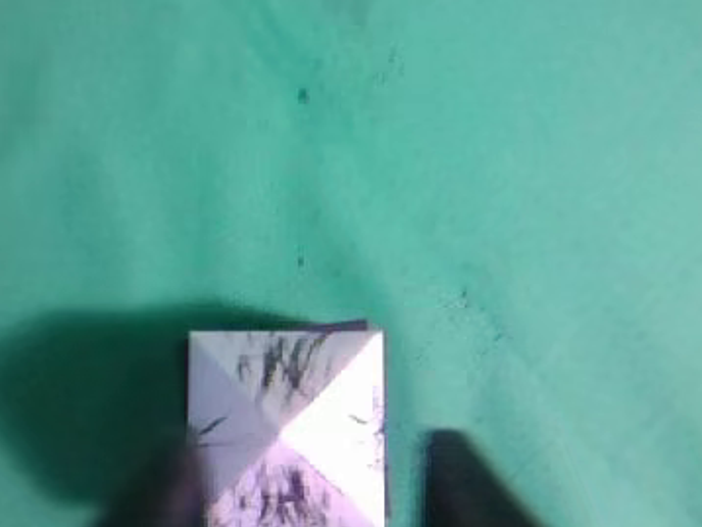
The scene depth at the surface at (636, 238) is 39.3cm.
From the surface at (642, 355) to the pyramid at (287, 431) it is 16.3cm.
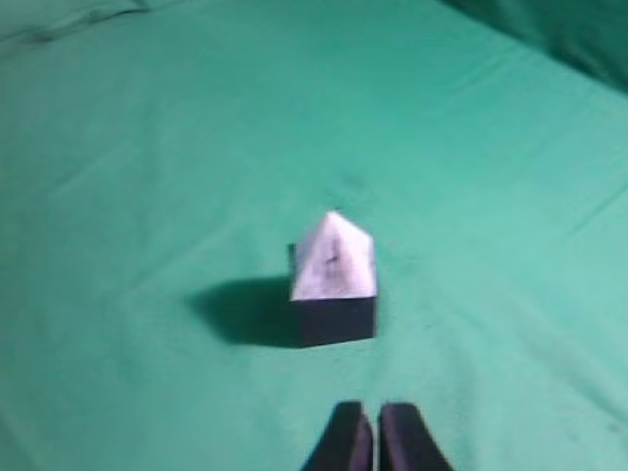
The scene depth at the pyramid at (332, 262) is 53.2cm.
From the pyramid at (332, 262) to the cube at (338, 316) it is 4.4cm.
